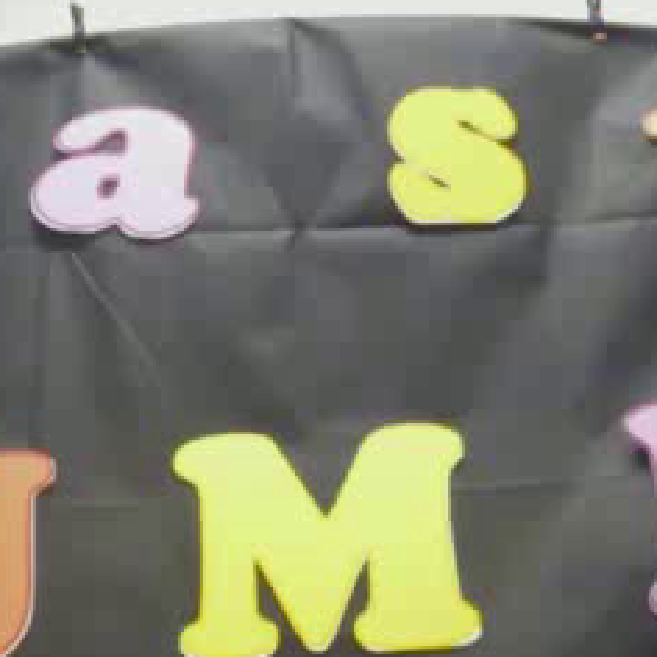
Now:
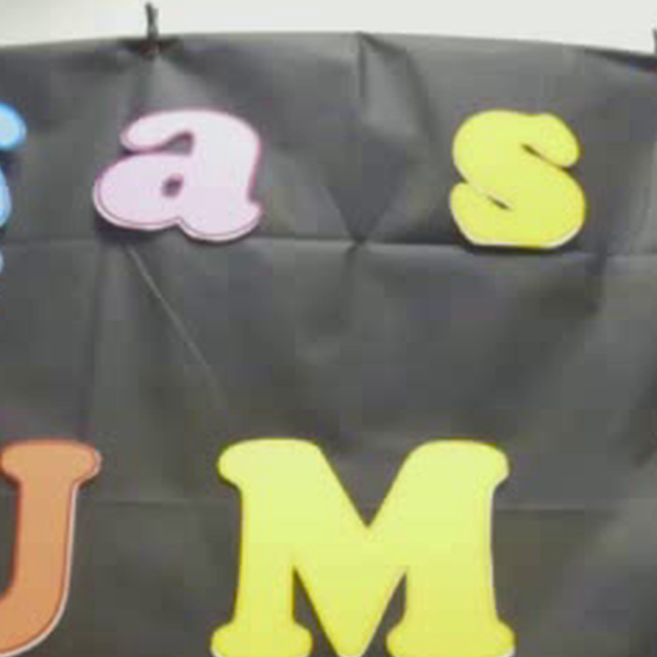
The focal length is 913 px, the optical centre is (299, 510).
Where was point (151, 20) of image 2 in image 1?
[77, 20]
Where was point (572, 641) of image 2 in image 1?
[539, 618]
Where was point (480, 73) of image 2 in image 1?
[412, 51]
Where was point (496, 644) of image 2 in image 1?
[463, 625]
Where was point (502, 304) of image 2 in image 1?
[448, 283]
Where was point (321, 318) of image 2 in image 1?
[267, 310]
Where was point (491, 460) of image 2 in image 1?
[446, 441]
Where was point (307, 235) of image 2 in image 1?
[247, 226]
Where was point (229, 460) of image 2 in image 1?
[184, 458]
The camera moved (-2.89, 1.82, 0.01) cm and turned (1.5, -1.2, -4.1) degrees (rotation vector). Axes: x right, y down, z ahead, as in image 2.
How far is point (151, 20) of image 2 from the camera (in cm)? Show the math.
Same point in image 1: (77, 20)
Lens distortion: too large to triangulate
Depth: about 125.8 cm
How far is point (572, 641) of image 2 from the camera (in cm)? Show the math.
Same point in image 1: (539, 618)
Lens distortion: too large to triangulate
Depth: about 101.4 cm
